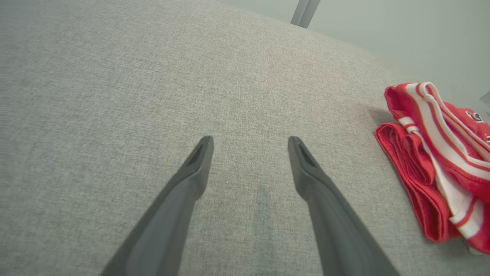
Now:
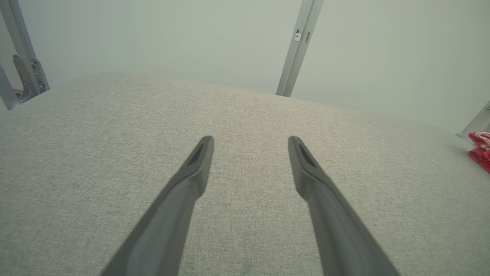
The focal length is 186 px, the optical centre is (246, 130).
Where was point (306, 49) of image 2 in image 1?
out of view
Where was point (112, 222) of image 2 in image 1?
[68, 128]
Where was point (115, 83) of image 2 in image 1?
out of view
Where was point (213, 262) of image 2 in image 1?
hidden
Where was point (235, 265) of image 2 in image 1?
[224, 191]
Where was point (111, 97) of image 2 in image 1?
out of view
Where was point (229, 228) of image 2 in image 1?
[220, 150]
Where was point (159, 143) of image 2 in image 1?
[138, 47]
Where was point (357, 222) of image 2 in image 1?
on the gripper
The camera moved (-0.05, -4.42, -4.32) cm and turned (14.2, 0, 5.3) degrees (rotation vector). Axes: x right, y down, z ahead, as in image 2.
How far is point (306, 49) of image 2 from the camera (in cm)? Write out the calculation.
Same point in image 1: out of view, so can't triangulate
Depth by eye ≈ 70.5 cm
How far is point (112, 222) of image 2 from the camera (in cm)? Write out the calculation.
Same point in image 1: (68, 128)
Lens distortion: too large to triangulate
Depth by eye ≈ 16.1 cm
